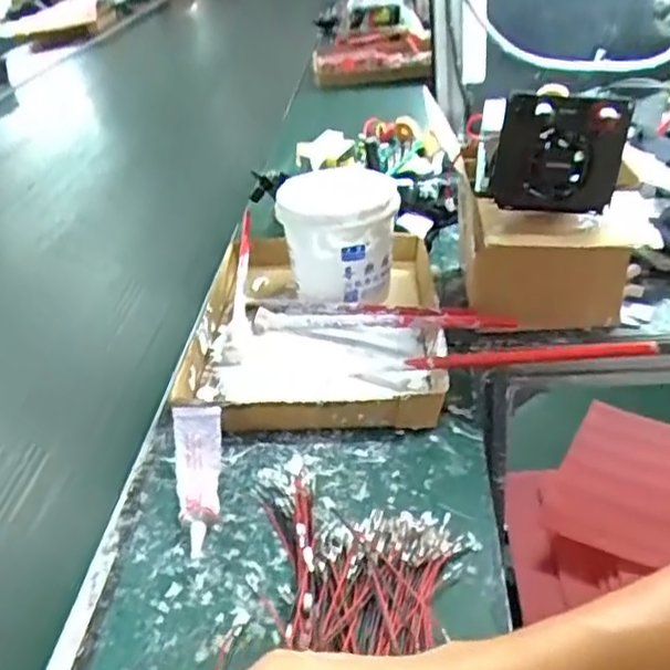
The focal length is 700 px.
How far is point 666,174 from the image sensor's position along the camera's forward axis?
0.656 m

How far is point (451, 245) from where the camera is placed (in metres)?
0.896

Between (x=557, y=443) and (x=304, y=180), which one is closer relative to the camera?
(x=304, y=180)

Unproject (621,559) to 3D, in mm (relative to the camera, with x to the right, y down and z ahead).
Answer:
(409, 321, 995)

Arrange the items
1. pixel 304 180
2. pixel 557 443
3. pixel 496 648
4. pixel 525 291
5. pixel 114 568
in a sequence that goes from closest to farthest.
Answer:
pixel 496 648, pixel 114 568, pixel 525 291, pixel 304 180, pixel 557 443

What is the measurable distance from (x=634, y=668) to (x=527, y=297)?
0.380 meters

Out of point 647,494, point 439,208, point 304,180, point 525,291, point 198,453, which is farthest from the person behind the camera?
point 647,494

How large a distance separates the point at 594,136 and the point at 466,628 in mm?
374

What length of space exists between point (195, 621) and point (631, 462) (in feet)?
2.748

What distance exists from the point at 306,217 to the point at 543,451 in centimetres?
100.2

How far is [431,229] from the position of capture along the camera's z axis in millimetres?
907

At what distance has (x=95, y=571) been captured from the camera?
0.494m

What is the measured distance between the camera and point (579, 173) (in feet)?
1.835

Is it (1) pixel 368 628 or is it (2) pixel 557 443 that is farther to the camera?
(2) pixel 557 443

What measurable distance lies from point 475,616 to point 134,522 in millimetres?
259

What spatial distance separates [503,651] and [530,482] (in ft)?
2.902

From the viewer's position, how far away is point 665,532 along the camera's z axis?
100.6 centimetres

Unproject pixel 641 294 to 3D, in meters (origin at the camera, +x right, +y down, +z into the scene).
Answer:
(0.313, -0.041, 0.711)

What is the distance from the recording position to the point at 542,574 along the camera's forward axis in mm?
999

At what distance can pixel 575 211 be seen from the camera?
0.565 metres

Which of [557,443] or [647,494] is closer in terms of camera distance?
[647,494]

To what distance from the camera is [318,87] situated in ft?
5.737

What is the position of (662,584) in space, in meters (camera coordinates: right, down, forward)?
(0.159, 0.121, 0.339)
